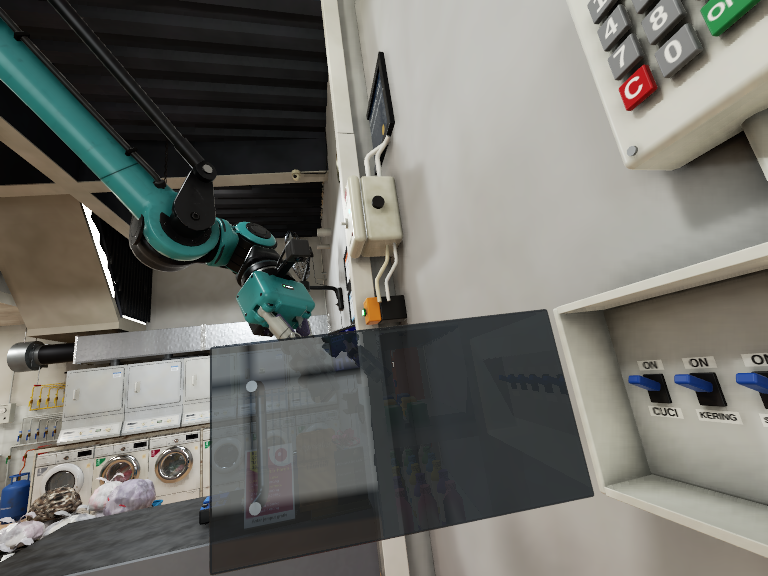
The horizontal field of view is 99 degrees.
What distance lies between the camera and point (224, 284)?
602.3 centimetres

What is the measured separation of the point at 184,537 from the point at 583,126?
1.486m

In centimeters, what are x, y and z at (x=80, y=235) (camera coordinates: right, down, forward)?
(-391.2, -67.7, 426.4)

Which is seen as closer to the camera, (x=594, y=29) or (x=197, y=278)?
(x=594, y=29)

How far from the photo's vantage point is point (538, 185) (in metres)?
0.486

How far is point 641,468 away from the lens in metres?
0.322

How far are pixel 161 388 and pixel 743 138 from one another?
18.259ft

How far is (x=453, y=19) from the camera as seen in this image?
69.8cm

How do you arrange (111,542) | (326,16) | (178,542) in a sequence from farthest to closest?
(326,16)
(111,542)
(178,542)

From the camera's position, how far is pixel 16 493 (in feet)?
14.601

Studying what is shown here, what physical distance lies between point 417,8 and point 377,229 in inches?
24.03

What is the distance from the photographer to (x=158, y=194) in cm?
39.0

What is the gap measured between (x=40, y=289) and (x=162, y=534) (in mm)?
5101

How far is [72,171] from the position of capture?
3.391 m

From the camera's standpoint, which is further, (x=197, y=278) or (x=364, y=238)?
(x=197, y=278)

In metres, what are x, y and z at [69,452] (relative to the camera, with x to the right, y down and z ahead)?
(-3.919, 2.050, 4.122)

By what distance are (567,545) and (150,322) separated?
6.654 metres

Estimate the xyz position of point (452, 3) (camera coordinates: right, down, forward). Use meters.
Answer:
(0.144, -0.600, 0.698)

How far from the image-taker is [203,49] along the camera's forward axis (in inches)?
110.55

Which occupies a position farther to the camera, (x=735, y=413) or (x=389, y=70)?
(x=389, y=70)

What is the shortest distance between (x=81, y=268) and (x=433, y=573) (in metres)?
5.489

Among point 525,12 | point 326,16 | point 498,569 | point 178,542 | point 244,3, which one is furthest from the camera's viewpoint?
point 244,3

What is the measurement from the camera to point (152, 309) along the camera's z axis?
567.4 cm
